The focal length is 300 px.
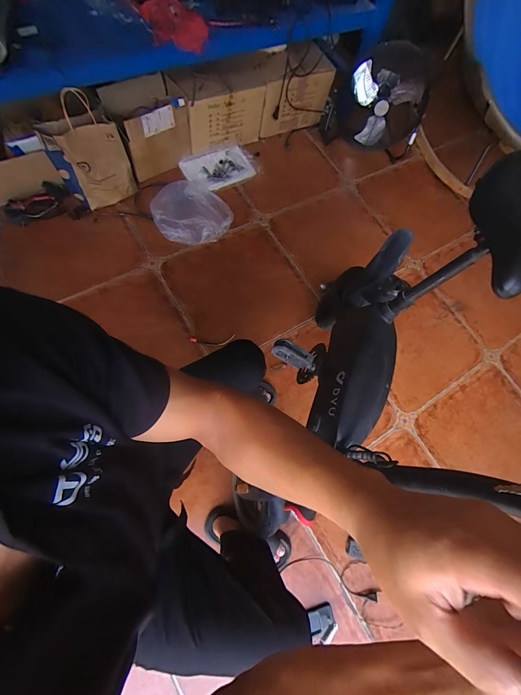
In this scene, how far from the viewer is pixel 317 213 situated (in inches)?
48.95

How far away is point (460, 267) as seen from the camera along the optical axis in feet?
1.903

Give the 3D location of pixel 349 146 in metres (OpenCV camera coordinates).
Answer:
(0.446, -1.005, 1.499)

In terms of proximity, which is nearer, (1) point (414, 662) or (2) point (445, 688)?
(2) point (445, 688)

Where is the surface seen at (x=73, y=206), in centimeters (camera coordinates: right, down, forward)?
(-69.5, -52.4, 111.4)

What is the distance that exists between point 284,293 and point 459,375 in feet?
2.425

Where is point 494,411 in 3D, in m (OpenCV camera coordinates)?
(0.866, 0.237, 1.113)

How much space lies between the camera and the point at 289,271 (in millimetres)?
1185

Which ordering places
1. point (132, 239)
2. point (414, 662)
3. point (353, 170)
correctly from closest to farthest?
point (414, 662)
point (132, 239)
point (353, 170)

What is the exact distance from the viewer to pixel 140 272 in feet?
3.564

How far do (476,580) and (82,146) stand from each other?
130.8 cm

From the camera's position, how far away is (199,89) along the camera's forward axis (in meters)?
1.153

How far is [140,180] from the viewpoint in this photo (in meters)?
1.172

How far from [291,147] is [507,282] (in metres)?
1.315

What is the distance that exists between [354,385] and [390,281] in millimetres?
310

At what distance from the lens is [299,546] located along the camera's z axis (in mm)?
898

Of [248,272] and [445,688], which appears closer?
[445,688]

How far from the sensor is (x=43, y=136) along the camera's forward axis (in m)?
0.928

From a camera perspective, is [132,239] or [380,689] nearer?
[380,689]

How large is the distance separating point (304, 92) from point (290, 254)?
29.11 inches

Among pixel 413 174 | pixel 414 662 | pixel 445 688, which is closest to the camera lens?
pixel 445 688

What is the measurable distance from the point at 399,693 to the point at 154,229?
125.2 centimetres

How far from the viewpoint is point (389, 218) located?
1420 millimetres
